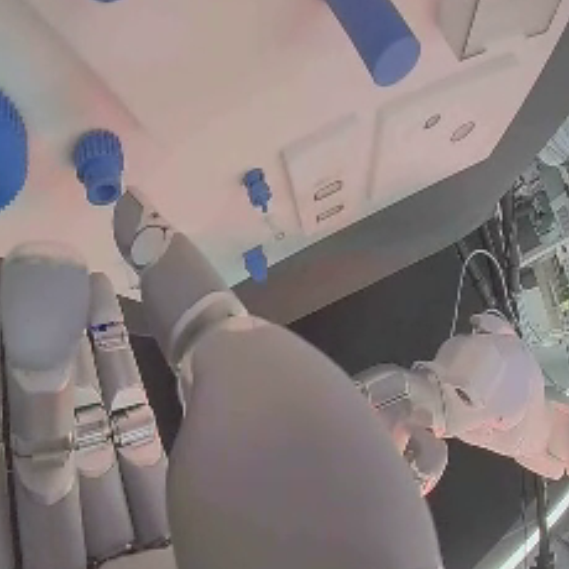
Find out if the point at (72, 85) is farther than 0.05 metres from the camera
Yes
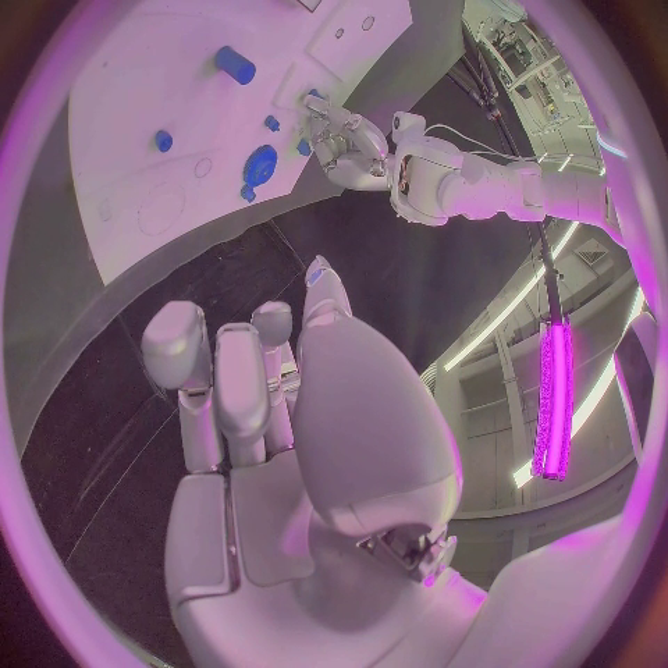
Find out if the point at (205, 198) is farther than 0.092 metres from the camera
Yes
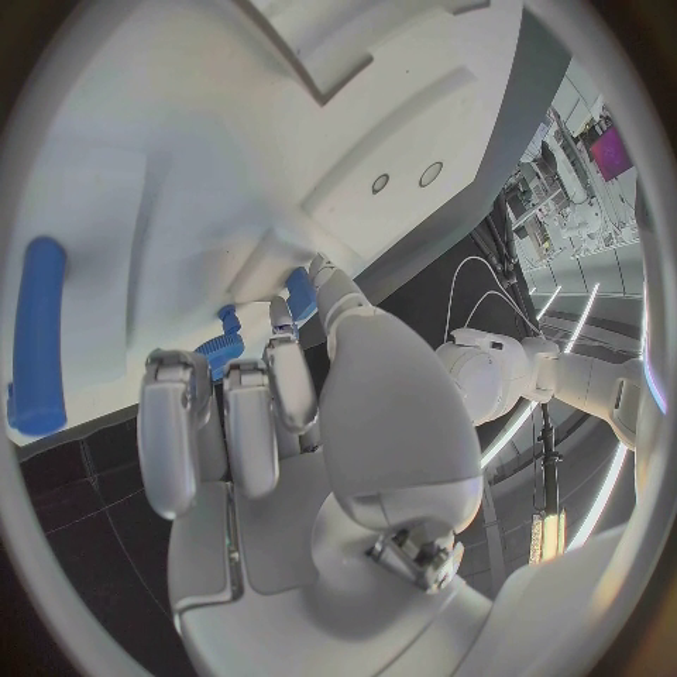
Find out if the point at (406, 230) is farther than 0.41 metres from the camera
No
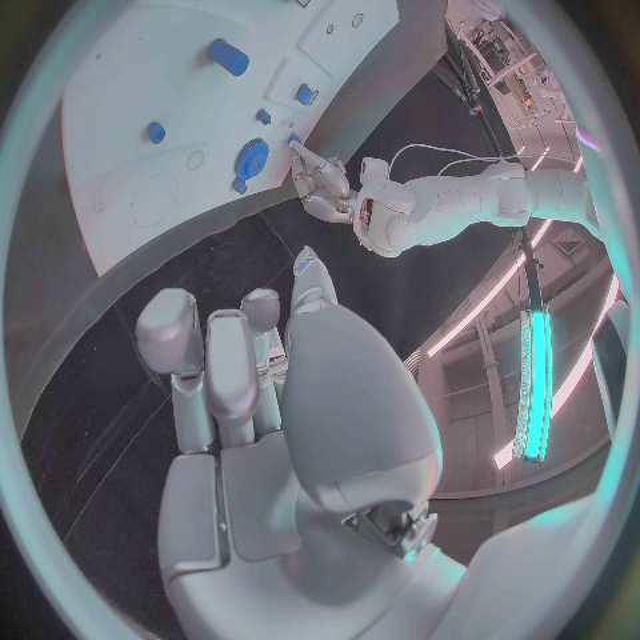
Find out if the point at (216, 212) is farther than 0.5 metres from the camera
No
